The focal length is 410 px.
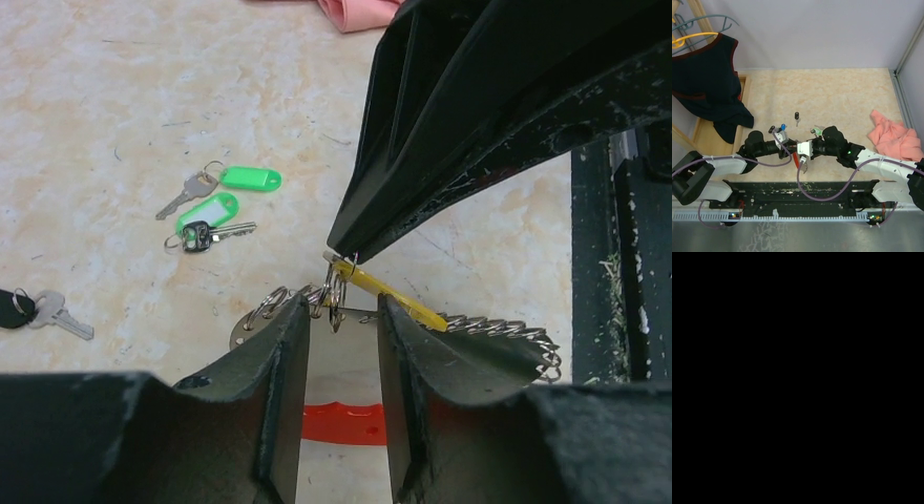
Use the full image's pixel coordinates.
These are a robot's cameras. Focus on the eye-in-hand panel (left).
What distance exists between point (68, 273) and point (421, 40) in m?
0.274

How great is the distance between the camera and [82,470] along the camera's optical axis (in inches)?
1.18

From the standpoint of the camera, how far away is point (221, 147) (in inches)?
13.44

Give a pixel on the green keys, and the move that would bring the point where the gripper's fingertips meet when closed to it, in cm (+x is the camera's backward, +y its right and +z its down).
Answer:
[250,178], offset (-16.6, -7.1, -7.6)

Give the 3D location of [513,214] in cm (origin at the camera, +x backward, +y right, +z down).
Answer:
(-30.2, 12.7, -2.8)

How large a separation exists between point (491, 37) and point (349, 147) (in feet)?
0.850

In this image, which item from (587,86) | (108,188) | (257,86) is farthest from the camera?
(257,86)

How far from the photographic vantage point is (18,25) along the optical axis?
0.444m

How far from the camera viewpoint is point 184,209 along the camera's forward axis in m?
0.308

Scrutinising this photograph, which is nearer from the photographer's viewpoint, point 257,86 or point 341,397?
point 341,397

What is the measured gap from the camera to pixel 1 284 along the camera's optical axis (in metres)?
0.275

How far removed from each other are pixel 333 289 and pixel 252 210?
0.569 ft

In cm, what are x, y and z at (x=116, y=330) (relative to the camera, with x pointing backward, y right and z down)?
(-25.7, -14.2, 4.9)

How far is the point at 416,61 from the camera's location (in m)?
0.122

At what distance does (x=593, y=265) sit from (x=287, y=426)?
28.7 cm

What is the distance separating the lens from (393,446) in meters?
0.097

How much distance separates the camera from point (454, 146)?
0.107 m

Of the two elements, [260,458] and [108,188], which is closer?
[260,458]
